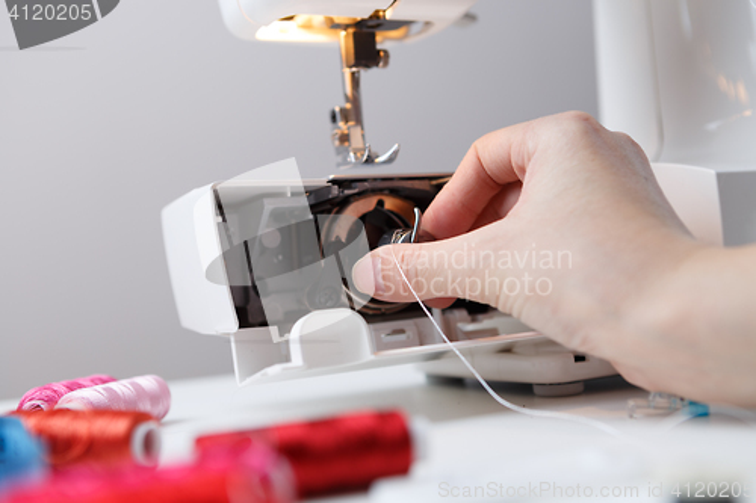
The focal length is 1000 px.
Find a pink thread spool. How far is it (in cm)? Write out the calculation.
Location: (123, 398)
Endpoints: (58, 402), (170, 394)
Size in the image = sqrt((170 - 58)**2 + (402 - 394)**2) = 112 px
Actual size ~ 4.6 cm
Distance = focal length * actual size / size in the image = 1000 * 4.6 / 112 = 41.1 cm
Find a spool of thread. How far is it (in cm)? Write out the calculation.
Location: (334, 450)
Endpoints: (198, 450), (419, 450)
Size in the image = 419 - 198 = 221 px
Actual size ~ 5.8 cm
Distance = focal length * actual size / size in the image = 1000 * 5.8 / 221 = 26.2 cm
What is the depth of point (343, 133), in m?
0.472
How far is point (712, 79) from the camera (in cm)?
47.3
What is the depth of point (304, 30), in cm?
46.6
